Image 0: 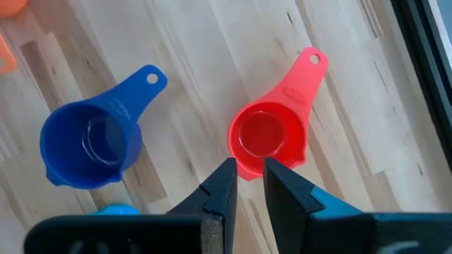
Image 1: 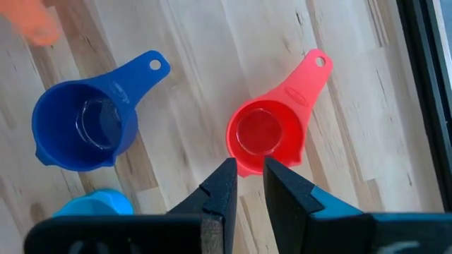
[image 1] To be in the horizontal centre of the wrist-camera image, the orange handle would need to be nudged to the right.
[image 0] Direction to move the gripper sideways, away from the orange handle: right.
